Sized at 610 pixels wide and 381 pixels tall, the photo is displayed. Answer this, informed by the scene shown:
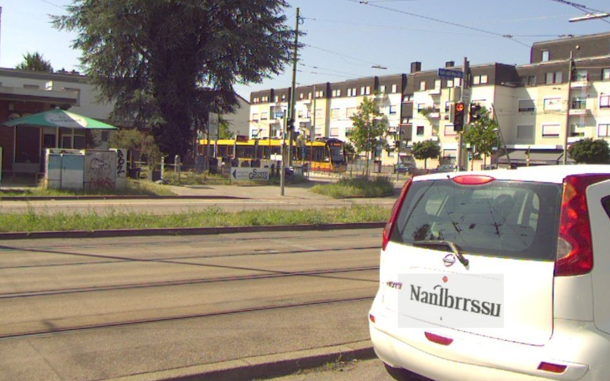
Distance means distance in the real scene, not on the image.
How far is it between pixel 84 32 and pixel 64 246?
3169 cm

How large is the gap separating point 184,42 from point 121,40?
3.68 m

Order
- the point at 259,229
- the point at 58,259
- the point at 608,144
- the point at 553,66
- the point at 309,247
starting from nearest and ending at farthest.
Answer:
the point at 58,259 → the point at 309,247 → the point at 259,229 → the point at 608,144 → the point at 553,66

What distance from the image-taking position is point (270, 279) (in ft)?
25.0

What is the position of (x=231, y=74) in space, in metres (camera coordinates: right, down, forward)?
(-4.20, -6.29, 35.44)

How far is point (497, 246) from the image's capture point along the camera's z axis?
3.70 m

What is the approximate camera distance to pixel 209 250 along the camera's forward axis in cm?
968

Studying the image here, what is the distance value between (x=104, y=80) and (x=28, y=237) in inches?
1048

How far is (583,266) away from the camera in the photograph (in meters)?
3.41

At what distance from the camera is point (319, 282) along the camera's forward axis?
313 inches

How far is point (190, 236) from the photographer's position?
11101 millimetres

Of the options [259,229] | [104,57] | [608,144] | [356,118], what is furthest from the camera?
[356,118]

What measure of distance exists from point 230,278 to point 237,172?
22.5 meters

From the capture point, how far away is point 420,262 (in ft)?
13.0

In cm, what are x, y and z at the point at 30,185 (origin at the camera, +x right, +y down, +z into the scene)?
(-925, -12, 2048)

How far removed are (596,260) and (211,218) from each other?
379 inches

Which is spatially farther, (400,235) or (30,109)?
(30,109)

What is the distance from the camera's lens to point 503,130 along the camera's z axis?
76855 millimetres

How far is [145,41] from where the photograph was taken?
114ft

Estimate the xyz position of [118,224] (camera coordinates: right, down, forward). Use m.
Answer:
(-3.30, 0.58, 10.98)

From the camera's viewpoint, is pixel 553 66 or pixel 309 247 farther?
pixel 553 66

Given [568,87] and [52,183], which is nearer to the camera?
[52,183]

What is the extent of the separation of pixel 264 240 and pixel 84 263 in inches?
150
